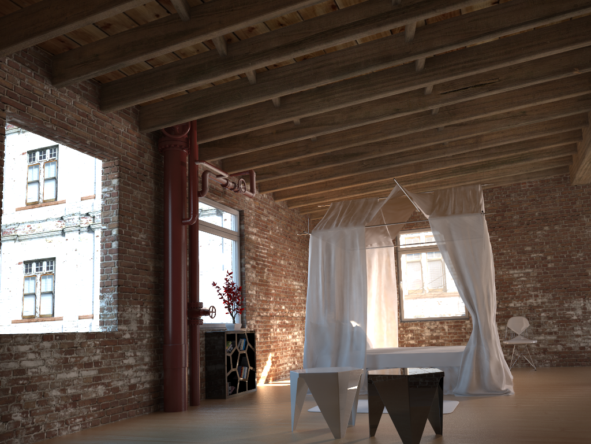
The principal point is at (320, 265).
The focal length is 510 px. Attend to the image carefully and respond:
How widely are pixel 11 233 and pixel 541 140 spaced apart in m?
20.3

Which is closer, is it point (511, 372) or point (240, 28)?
point (240, 28)

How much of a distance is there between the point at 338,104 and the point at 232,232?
2864 mm

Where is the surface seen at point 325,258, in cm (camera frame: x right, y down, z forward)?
(6, -10, 664)

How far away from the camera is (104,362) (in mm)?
4923

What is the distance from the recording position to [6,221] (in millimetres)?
20604

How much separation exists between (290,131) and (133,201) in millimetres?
2093

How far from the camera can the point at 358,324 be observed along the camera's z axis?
21.0 ft

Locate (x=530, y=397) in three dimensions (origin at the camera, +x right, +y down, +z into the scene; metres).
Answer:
(2.25, 1.40, 5.44)

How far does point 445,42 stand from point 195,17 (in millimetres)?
2182

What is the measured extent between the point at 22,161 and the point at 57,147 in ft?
6.05

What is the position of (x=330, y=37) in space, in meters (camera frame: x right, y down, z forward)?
(0.07, -1.94, 4.33)

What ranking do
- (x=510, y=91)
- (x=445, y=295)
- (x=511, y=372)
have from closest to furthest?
(x=510, y=91), (x=511, y=372), (x=445, y=295)

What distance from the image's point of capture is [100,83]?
5.15 metres

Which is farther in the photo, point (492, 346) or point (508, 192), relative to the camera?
point (508, 192)

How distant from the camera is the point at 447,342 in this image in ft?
31.1

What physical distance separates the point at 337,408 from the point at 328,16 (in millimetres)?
3248

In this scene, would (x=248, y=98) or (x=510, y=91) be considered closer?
(x=248, y=98)

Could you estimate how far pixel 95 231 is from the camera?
1895 cm

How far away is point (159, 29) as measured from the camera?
4.22 m

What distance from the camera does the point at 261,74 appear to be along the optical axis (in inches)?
205

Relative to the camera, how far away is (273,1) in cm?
387

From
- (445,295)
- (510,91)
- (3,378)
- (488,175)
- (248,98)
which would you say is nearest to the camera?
(3,378)
